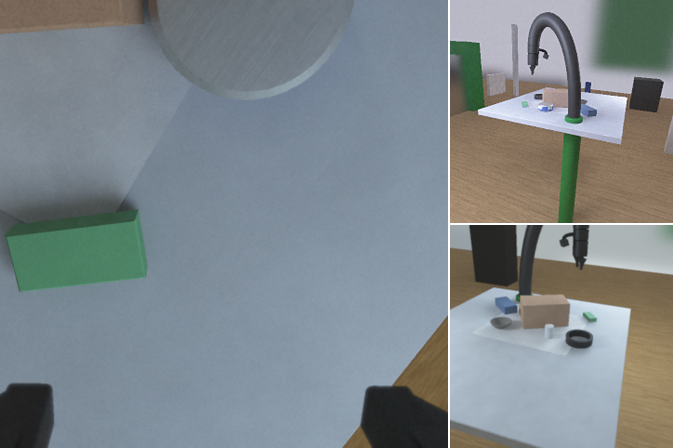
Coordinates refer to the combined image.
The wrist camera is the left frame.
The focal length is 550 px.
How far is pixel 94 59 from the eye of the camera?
0.26 metres

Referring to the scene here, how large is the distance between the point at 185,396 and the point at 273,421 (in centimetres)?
5.6

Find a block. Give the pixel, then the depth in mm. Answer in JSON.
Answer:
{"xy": [78, 250], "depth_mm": 279}

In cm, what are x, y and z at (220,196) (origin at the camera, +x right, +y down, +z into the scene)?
(-0.2, -1.5, 29.3)

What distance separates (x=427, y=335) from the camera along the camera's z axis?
1.077 feet

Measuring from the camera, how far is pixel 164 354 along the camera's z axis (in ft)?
1.06

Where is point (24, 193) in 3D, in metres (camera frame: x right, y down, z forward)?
(-0.105, -0.017, 0.284)

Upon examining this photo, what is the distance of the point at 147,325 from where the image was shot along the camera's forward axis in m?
0.32

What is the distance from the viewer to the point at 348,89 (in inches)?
10.97

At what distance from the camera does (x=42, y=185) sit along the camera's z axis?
0.28m

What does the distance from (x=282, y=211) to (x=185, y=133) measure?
0.215 feet

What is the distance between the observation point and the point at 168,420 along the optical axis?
1.112 ft

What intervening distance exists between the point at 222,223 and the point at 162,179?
0.131ft

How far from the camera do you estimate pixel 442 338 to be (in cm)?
111.0

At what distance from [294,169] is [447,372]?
0.98 metres
